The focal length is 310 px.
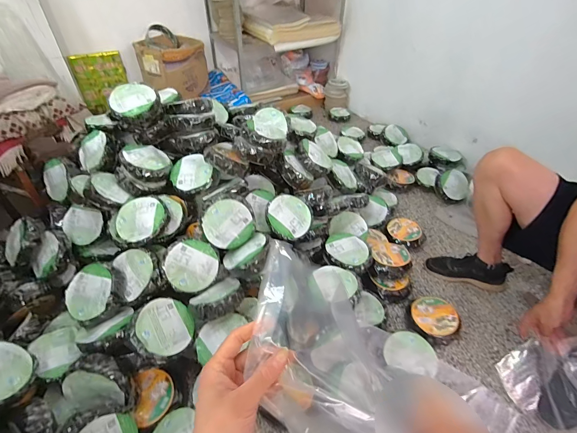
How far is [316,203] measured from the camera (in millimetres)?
1120

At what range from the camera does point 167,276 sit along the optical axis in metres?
0.893

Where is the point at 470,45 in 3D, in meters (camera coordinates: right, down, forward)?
(0.828, -0.779, 1.402)

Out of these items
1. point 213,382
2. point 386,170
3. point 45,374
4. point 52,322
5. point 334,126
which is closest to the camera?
point 213,382

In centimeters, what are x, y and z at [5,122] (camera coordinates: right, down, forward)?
(-93.2, -31.1, 101.6)

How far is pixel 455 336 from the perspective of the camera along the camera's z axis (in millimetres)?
997

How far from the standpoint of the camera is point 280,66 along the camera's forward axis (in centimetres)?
227.9

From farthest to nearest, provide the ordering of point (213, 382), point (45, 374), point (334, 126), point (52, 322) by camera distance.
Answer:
point (334, 126), point (52, 322), point (45, 374), point (213, 382)

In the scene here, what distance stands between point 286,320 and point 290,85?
178.4cm

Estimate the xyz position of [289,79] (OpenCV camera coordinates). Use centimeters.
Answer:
(0.5, -98.5, 221.8)

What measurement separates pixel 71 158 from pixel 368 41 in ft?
5.703

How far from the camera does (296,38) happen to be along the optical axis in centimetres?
187.2

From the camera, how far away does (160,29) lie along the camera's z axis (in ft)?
6.248

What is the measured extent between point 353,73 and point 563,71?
1189mm

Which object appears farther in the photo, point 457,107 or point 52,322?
point 457,107

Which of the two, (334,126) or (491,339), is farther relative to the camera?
(334,126)

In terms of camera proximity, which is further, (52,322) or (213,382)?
(52,322)

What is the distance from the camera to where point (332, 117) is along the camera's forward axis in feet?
6.925

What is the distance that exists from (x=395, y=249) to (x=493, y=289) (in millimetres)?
373

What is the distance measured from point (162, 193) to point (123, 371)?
21.86 inches

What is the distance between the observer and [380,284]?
3.529ft

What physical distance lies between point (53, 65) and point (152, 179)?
1.173 m

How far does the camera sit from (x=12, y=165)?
102.7 cm
